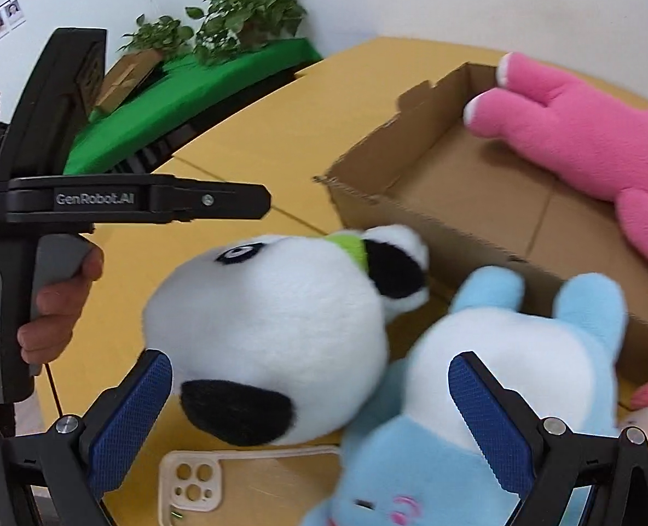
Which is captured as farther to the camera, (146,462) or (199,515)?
(146,462)

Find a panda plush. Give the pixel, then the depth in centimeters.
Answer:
(282, 321), 14.8 centimeters

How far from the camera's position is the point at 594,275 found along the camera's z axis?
147 mm

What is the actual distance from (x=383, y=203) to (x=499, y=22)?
2.632 ft

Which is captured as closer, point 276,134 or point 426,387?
point 426,387

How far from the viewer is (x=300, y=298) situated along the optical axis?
6.05 inches

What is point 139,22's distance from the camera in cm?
155.3

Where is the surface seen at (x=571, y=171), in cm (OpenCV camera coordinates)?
(27.1, -9.7, 28.4)

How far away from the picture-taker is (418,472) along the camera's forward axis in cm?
12.6

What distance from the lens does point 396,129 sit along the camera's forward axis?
1.116 feet

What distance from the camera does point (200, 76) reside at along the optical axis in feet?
3.438

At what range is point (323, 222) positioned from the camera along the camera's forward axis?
1.224 ft

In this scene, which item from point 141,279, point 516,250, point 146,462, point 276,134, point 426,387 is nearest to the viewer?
point 426,387

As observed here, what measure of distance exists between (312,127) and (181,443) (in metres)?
0.495

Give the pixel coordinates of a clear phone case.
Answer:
(249, 496)

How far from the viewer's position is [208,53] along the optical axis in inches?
42.44

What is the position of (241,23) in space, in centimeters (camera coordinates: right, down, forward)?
(-26.3, -78.6, 88.0)

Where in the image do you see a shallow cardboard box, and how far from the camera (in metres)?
[468, 185], 0.348 metres

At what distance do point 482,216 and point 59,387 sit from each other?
1.716 ft

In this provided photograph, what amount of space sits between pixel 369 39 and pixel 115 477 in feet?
3.970
